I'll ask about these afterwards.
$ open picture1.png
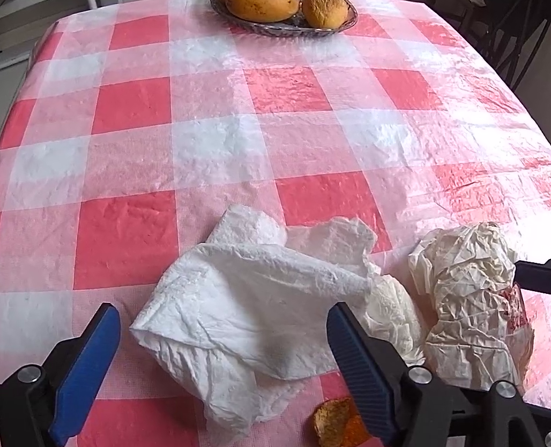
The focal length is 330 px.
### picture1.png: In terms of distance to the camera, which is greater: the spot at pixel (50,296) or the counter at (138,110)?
counter at (138,110)

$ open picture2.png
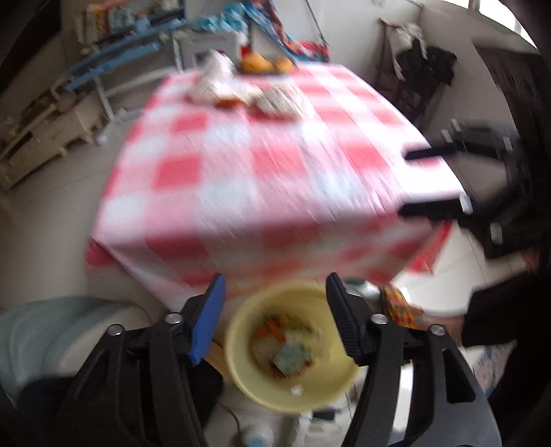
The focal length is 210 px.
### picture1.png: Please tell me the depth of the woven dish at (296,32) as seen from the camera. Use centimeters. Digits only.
26.1

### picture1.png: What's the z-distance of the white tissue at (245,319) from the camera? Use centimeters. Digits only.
13.0

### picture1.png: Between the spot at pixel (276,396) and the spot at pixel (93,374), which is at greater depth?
spot at pixel (276,396)

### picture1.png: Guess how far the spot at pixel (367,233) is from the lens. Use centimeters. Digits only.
15.1

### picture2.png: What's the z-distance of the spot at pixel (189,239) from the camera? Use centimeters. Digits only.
19.1

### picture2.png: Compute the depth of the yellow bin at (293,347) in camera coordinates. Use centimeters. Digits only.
42.1

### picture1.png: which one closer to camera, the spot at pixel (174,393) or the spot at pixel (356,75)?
spot at pixel (174,393)

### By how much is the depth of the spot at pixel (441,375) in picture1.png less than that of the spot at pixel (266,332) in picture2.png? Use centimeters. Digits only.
32.0

